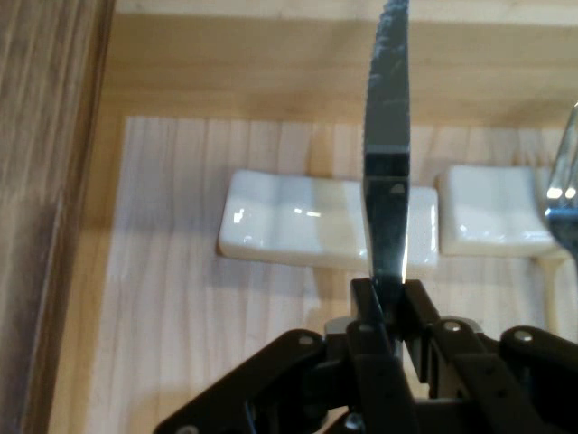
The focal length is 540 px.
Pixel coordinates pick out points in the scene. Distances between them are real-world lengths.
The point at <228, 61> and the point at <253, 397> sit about 17.9 centimetres from each other.
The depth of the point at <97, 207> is 28.8 centimetres.
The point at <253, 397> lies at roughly 11.1 centimetres from the camera.
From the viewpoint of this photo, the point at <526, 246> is 26.3 centimetres away.
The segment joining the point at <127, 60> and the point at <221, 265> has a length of 10.8 centimetres.
